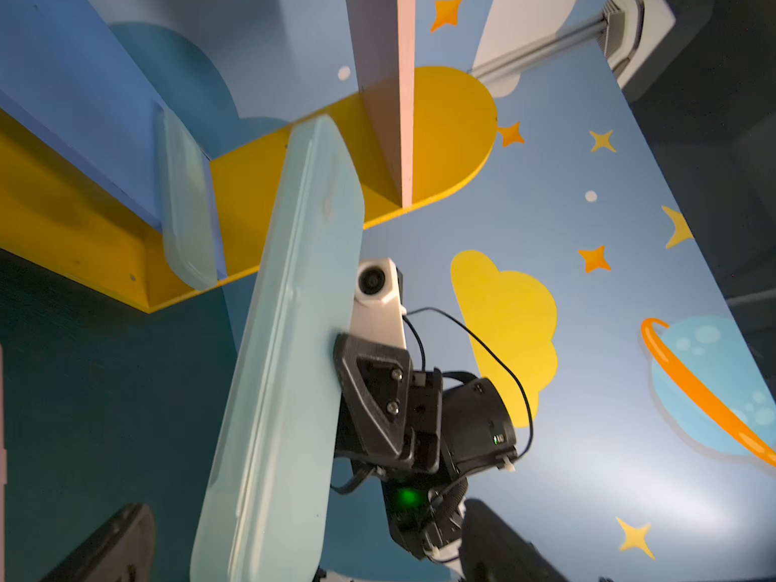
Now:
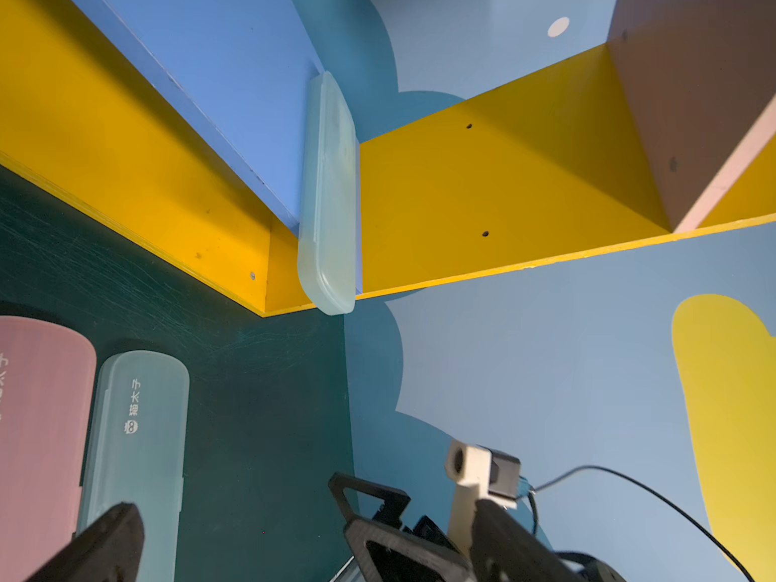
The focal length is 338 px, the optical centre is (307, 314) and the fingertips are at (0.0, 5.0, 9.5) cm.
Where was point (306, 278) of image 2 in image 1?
[174, 264]
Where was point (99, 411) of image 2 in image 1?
[8, 393]
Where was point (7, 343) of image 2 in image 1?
out of view
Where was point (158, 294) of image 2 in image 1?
[44, 297]
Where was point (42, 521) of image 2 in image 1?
out of view
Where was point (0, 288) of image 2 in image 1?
out of view
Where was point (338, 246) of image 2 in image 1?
[196, 238]
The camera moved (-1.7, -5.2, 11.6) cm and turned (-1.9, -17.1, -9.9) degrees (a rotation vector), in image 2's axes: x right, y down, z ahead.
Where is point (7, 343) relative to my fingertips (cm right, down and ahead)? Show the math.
Same point in image 1: out of view, so can't triangulate
Estimated depth ≈ 19.8 cm
Right of the camera ≈ -17.6 cm
Down from the camera ≈ 1.5 cm
Offset = (right, down, depth) - fingertips = (-17.6, 1.5, 19.8) - (0.0, 5.0, 9.5) = (-17.6, -3.5, 10.3) cm
Would the fingertips close on that exact spot? no
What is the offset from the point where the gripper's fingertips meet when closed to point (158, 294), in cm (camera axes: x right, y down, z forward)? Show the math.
Same point in image 1: (44, 297)
Lens distortion: small
Corrected for the turn = (44, 297) rotated by (1.9, 17.1, 9.9) degrees = (184, 259)
Disparity in y = 259 - 294 = -35 px
Pixels from centre = 259 - 314 = -55 px
Depth = (focal length × move down - pixels from centre × move ahead) / disparity = (338 × (-5.2) - (-55) × 11.6) / (-35) = (-1757.6 - (-638)) / (-35) = -1119.6 / (-35) = 32.0 cm
Right of the camera = (x - centre x) × depth / focal length = (158 - 307) × 32.0 / 338 = -14.1 cm
Down from the camera = (y - centre y) × depth / focal length = (294 - 314) × 32.0 / 338 = -1.9 cm
Offset = (right, down, depth) - fingertips = (-14.1, -1.9, 32.0) - (0.0, 5.0, 9.5) = (-14.1, -6.9, 22.5) cm
Would the fingertips close on that exact spot? no
